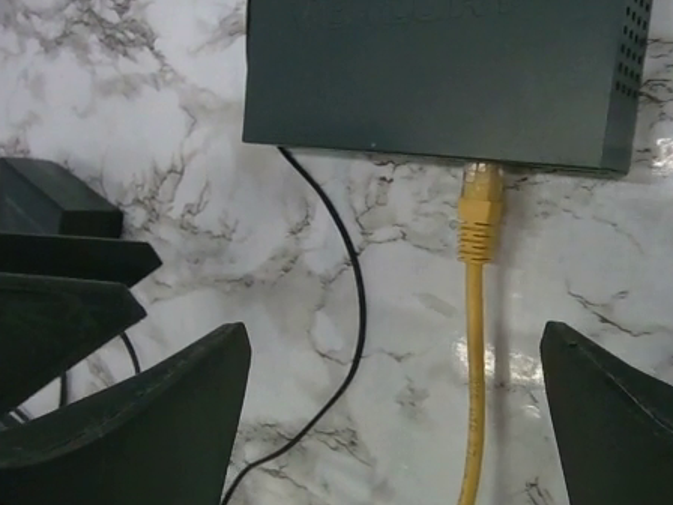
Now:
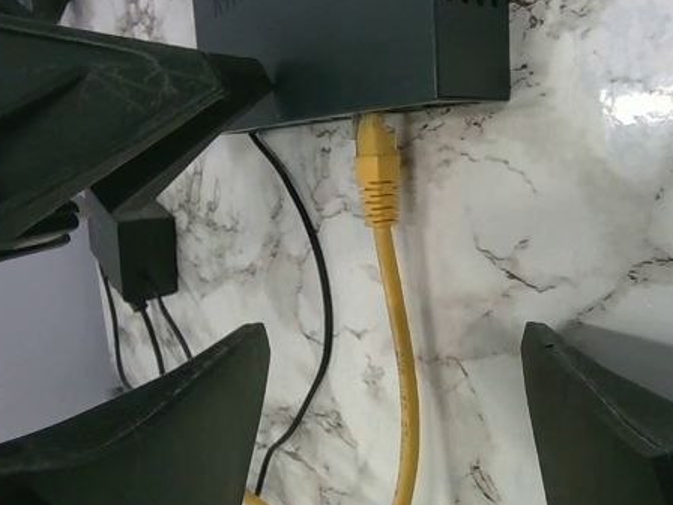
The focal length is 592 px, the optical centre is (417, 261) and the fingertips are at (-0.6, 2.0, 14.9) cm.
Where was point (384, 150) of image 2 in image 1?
[495, 196]
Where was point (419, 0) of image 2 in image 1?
[595, 85]
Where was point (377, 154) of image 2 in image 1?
[490, 199]
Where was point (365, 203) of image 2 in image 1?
[462, 240]
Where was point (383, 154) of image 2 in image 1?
[495, 200]
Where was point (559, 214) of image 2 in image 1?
[664, 274]
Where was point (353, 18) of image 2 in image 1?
[504, 80]
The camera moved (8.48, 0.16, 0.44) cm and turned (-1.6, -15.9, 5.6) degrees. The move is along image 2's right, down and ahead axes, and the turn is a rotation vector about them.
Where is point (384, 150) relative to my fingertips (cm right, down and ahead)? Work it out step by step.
Same point in image 1: (495, 196)
Lens distortion: small
Corrected for the turn = (495, 196) rotated by (1.6, 15.9, -5.6) degrees = (665, 157)
Parallax in x = 665 - 384 = 281 px
Pixels from centre = 665 - 417 = 248 px
Depth = (focal length * move right - pixels from centre * move ahead) / parallax = (592 * 8.48 - 248 * 0.44) / 281 = (5020.16 - 109.12) / 281 = 4911.04 / 281 = 17.5 cm
Right of the camera = (x - centre x) * depth / focal length = (384 - 417) * 17.5 / 592 = -1.0 cm
Down from the camera = (y - centre y) * depth / focal length = (150 - 261) * 17.5 / 592 = -3.3 cm
From the fingertips = (right, down, depth) - fingertips = (-1.0, -3.3, 17.5) - (-0.6, 2.0, 14.9) = (-0.4, -5.3, 2.6) cm
If I closed now, would that point be between the fingertips? no
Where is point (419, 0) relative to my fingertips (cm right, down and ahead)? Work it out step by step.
Same point in image 1: (595, 85)
Lens distortion: small
Corrected for the turn = (595, 85) rotated by (1.6, 15.9, -5.6) degrees = (776, 14)
Parallax in x = 776 - 419 = 357 px
Pixels from centre = 776 - 417 = 359 px
Depth = (focal length * move right - pixels from centre * move ahead) / parallax = (592 * 8.48 - 359 * 0.44) / 357 = (5020.16 - 157.96) / 357 = 4862.2 / 357 = 13.6 cm
Right of the camera = (x - centre x) * depth / focal length = (419 - 417) * 13.6 / 592 = 0.0 cm
Down from the camera = (y - centre y) * depth / focal length = (0 - 261) * 13.6 / 592 = -6.0 cm
From the fingertips = (right, down, depth) - fingertips = (0.0, -6.0, 13.6) - (-0.6, 2.0, 14.9) = (0.6, -8.0, -1.3) cm
If I closed now, would that point be between the fingertips? no
